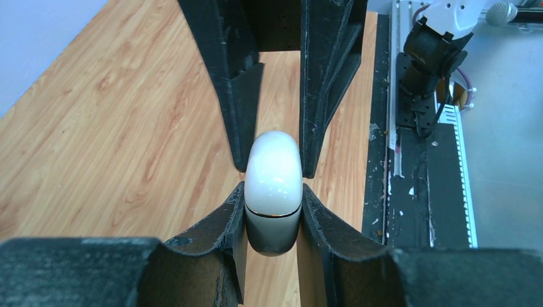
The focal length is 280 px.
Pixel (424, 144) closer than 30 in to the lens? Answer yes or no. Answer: Yes
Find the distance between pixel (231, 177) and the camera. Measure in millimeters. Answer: 465
